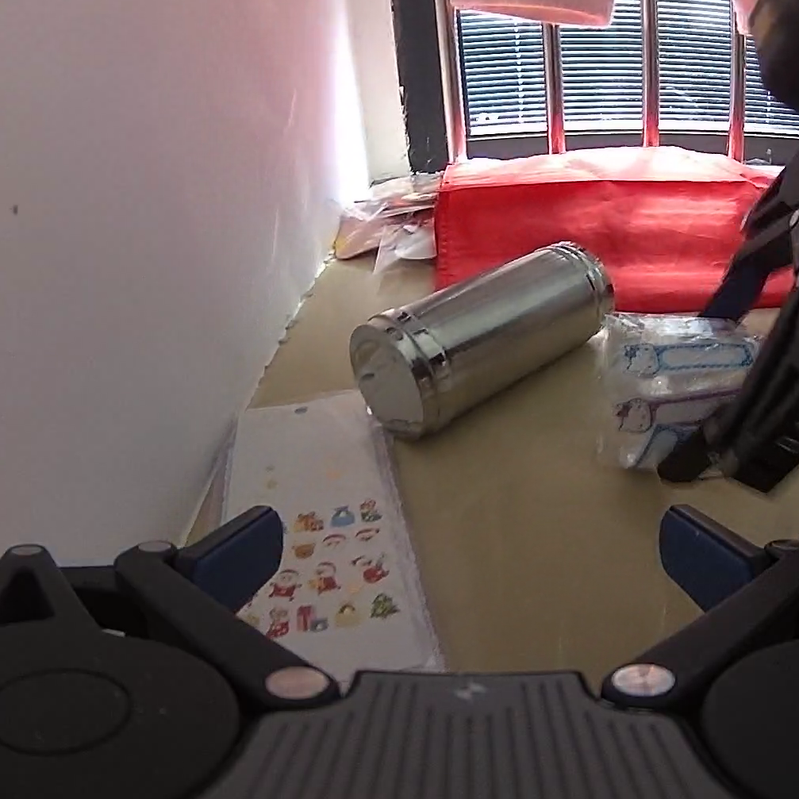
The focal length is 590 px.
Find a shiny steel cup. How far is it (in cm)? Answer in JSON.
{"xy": [484, 341], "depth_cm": 28.7}
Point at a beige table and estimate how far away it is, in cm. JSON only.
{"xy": [555, 550], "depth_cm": 22.2}
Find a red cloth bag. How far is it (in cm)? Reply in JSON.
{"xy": [603, 217], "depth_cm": 48.3}
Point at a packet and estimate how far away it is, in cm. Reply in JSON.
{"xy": [674, 383], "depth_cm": 22.0}
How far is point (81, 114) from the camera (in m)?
0.17
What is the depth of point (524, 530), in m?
0.23
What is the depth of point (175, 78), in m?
0.24
